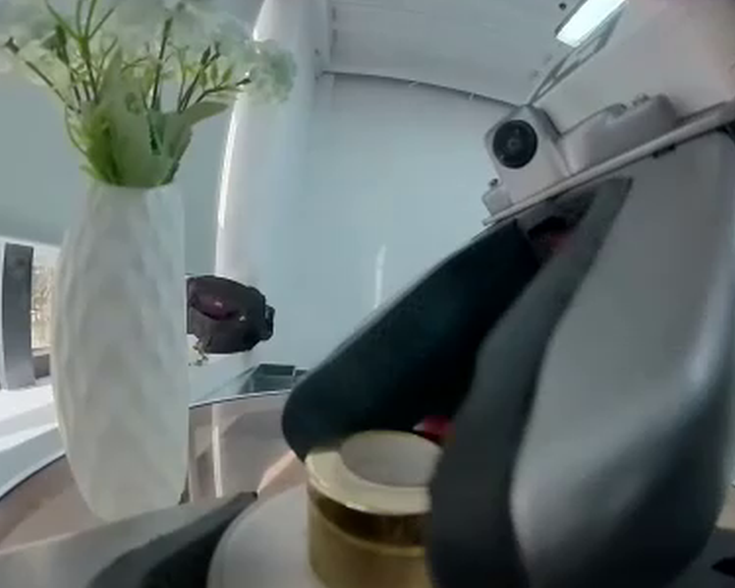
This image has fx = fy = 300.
Could you check which is nearer to the camera, pixel (276, 189) or pixel (462, 177)? -> pixel (276, 189)
nearer the camera? pixel (280, 262) or pixel (496, 97) -> pixel (280, 262)
Estimate the camera's range to pixel (447, 97). -> 264 cm
